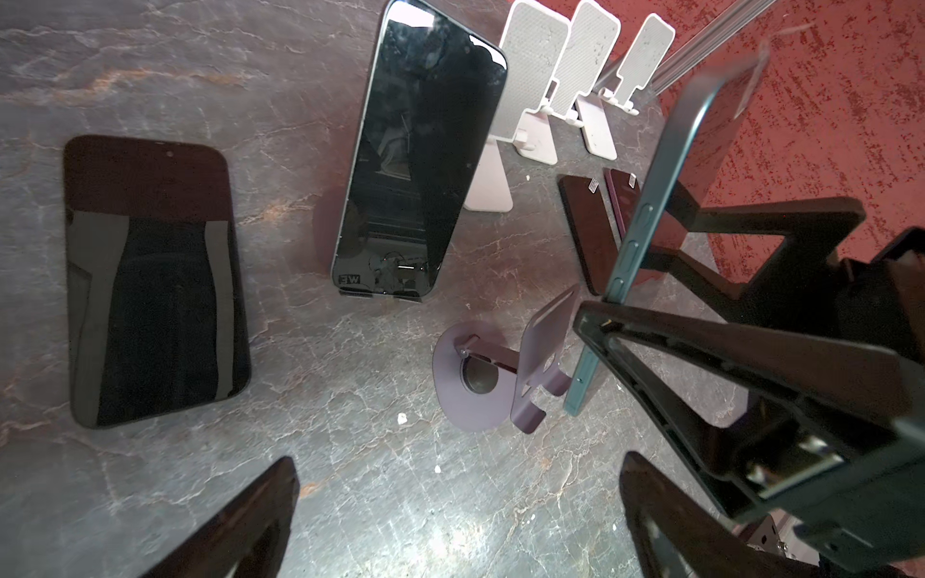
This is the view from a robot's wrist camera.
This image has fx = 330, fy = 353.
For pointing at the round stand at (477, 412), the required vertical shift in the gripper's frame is down.
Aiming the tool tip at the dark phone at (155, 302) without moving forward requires 6.4 inches left and 0.1 inches up.
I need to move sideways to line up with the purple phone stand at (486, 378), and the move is 1.0 inches right.
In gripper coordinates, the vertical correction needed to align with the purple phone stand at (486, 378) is 3.8 inches down.
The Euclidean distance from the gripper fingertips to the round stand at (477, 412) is 7.0 inches.
